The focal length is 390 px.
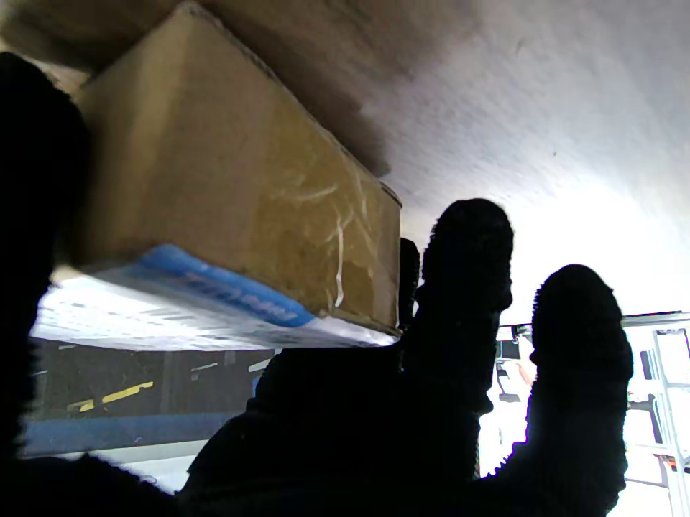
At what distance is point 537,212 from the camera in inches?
5.62

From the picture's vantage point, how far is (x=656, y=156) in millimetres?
107

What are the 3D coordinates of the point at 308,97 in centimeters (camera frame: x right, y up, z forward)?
(-0.8, 3.4, 8.4)

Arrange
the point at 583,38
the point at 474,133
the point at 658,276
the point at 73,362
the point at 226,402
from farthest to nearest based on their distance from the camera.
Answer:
the point at 226,402 → the point at 73,362 → the point at 658,276 → the point at 474,133 → the point at 583,38

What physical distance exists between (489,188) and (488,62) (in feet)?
0.18

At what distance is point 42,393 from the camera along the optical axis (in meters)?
0.39

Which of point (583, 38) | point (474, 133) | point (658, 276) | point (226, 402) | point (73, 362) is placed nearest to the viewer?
point (583, 38)

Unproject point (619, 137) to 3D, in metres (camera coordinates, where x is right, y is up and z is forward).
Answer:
(0.068, 0.030, 0.099)

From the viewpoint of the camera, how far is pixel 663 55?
74 mm

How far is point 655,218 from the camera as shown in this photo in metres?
0.15

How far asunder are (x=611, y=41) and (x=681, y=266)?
7.46 inches

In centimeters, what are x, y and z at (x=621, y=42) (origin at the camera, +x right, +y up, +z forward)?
(4.9, 3.8, 7.1)

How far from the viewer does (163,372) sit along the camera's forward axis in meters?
0.47

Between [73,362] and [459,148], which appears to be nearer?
[459,148]

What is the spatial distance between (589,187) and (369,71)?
8.5 cm

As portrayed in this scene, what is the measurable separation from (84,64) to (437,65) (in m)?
0.07

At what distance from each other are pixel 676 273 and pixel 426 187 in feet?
0.62

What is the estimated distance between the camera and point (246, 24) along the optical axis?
0.07 m

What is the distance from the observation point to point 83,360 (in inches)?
16.71

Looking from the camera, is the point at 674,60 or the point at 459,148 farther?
the point at 459,148

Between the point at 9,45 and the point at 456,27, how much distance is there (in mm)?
83

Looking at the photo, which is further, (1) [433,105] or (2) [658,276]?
(2) [658,276]

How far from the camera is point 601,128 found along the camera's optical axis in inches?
3.76
